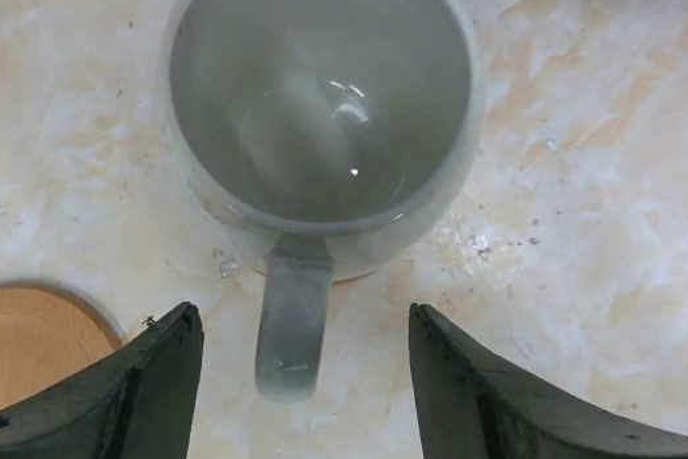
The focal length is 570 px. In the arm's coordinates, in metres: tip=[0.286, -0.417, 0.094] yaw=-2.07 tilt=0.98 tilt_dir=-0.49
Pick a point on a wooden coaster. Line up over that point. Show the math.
Wooden coaster: pixel (19, 336)
Spot straight below the gripper: (304, 318)
Gap right in the image ≈ -0.113 m
Gap up in the image ≈ -0.009 m
Image right, in the arm's axes = (cos(yaw), sin(yaw)) = (cos(-2.07), sin(-2.07)) = (-0.479, -0.878)
Image up, in the arm's axes = (-sin(yaw), cos(yaw)) = (0.878, -0.479)
Move = gap right * image right + gap up * image up = -0.113 * (-0.479, -0.878) + (-0.009) * (0.878, -0.479) = (0.046, 0.104) m
Target = tip + move = (0.286, -0.417) + (0.046, 0.104) = (0.332, -0.313) m
Length of the move = sqrt(0.046^2 + 0.104^2) = 0.114 m
Lined up before moving (within 0.02 m)? 0.114 >= 0.02, so no
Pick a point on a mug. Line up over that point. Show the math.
Mug: pixel (324, 101)
Spot straight below the gripper: (304, 318)
Gap right in the image ≈ 0.006 m
Gap up in the image ≈ 0.082 m
Image right, in the arm's axes = (cos(yaw), sin(yaw)) = (cos(-2.07), sin(-2.07)) = (-0.479, -0.878)
Image up, in the arm's axes = (-sin(yaw), cos(yaw)) = (0.878, -0.479)
Move = gap right * image right + gap up * image up = 0.006 * (-0.479, -0.878) + 0.082 * (0.878, -0.479) = (0.069, -0.045) m
Target = tip + move = (0.286, -0.417) + (0.069, -0.045) = (0.355, -0.462) m
Length of the move = sqrt(0.069^2 + (-0.045)^2) = 0.082 m
Lined up before moving (within 0.02 m)? 0.082 >= 0.02, so no
